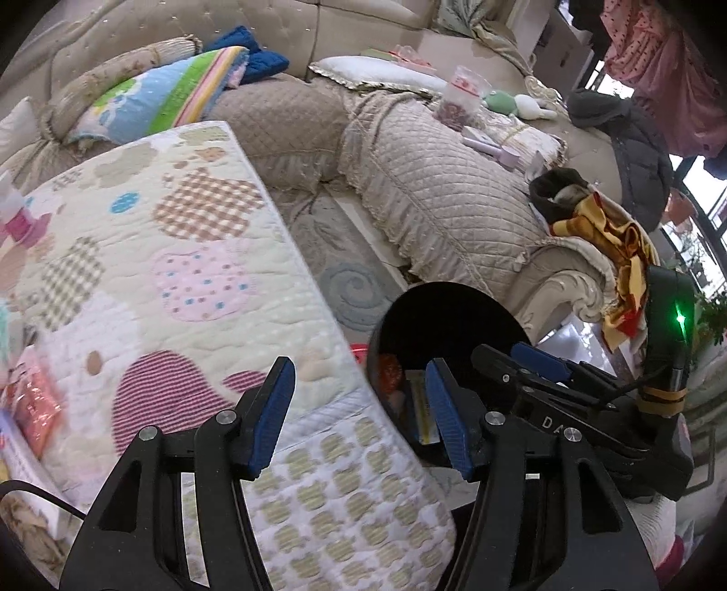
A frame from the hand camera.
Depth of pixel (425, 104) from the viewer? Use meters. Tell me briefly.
The distance between the lens and pixel (425, 104) is 1.062 m.
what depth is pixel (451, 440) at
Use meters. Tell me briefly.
The depth of pixel (451, 440) is 0.080 m.
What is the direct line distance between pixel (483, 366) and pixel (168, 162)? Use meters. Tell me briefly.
The estimated distance from pixel (168, 162) to pixel (483, 366) is 0.441 m.
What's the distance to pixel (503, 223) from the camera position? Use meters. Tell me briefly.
The estimated depth of pixel (503, 223) from the camera is 0.618 m.
